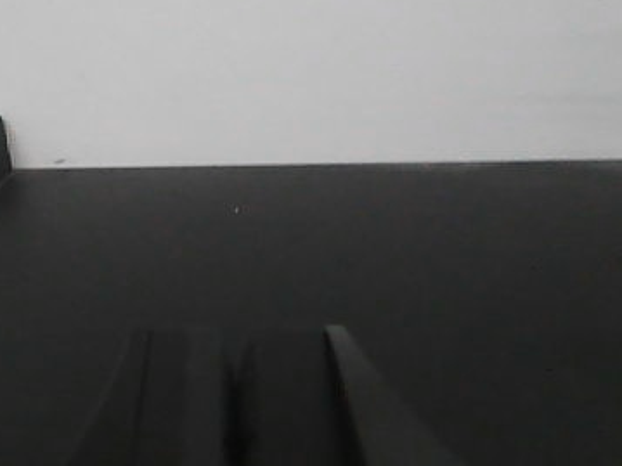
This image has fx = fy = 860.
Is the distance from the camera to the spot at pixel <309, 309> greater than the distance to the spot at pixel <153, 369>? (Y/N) Y.
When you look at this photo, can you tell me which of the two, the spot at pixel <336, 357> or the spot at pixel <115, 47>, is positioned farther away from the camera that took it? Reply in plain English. the spot at pixel <115, 47>
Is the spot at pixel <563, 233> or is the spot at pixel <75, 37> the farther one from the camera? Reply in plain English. The spot at pixel <75, 37>, by depth.
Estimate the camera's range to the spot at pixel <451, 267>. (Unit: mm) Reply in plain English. Somewhere near 715 millimeters.
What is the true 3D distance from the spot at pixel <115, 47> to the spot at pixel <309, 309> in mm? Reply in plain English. My estimate is 397 millimeters.
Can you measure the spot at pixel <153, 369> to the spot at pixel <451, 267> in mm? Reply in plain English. Just about 621 millimeters.
